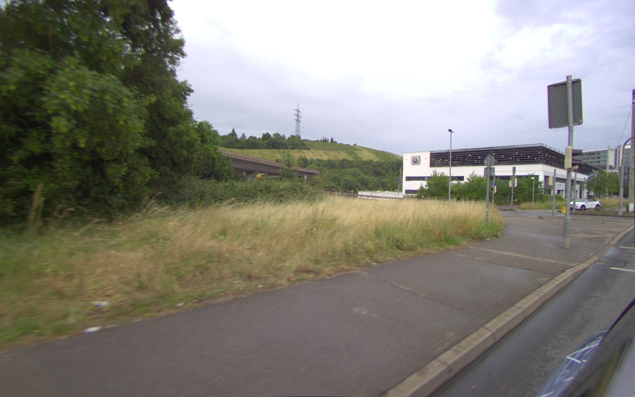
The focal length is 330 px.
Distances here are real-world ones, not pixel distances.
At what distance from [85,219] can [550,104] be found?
13452 mm

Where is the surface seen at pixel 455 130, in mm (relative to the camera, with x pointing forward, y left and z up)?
(36924, -16005, 6981)

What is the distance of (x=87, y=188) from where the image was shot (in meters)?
10.1

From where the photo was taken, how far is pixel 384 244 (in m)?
7.09

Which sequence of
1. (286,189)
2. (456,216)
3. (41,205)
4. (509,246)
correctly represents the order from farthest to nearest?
(286,189), (456,216), (509,246), (41,205)

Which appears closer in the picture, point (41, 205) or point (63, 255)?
point (63, 255)

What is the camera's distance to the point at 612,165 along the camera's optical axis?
6640cm

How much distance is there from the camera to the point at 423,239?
8004 millimetres

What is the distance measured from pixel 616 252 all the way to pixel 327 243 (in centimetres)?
798

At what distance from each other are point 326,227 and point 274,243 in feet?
3.98

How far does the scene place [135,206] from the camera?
11.2m

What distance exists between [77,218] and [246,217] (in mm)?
4212

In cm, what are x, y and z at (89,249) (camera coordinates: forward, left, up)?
(570, 388, -92)

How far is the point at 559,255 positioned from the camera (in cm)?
799

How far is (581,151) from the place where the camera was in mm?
8902

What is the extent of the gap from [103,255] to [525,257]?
8.32 metres

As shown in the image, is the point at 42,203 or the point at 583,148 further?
the point at 583,148

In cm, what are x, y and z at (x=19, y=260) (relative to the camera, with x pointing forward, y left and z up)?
(433, 387, -83)

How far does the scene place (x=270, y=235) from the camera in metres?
7.16

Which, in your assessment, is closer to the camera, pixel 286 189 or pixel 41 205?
pixel 41 205

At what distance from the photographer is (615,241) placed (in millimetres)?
10535

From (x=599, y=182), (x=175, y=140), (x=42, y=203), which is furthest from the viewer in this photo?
(x=599, y=182)

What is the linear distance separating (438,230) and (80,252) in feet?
25.1
